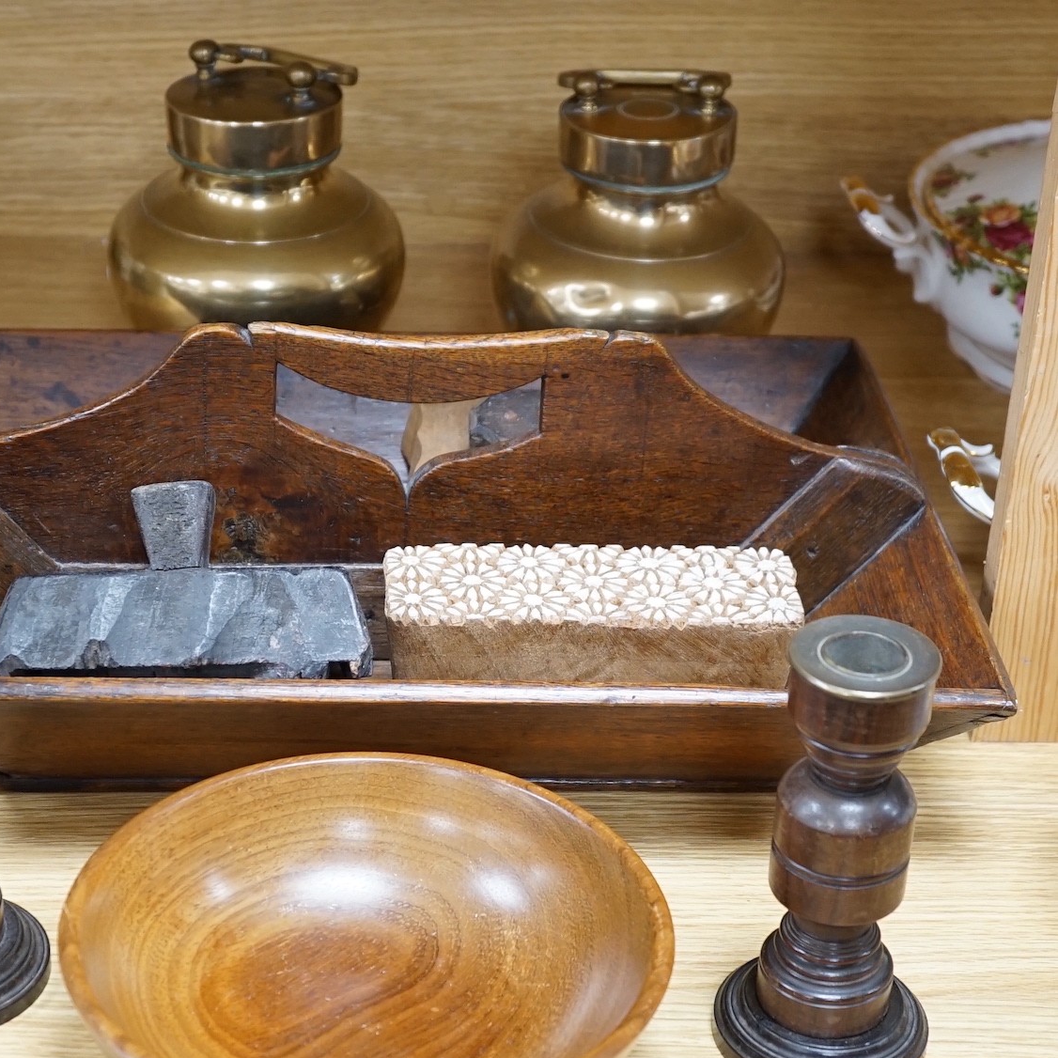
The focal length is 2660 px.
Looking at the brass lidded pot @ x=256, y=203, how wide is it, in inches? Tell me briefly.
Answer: About 5.1 inches, judging by the image.
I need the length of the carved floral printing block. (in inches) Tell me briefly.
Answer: Somewhere around 6.7 inches.
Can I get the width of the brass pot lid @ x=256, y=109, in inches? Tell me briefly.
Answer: That'd be about 3.2 inches.
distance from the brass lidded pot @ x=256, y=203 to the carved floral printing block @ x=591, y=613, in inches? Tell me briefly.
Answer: My estimate is 11.4 inches.
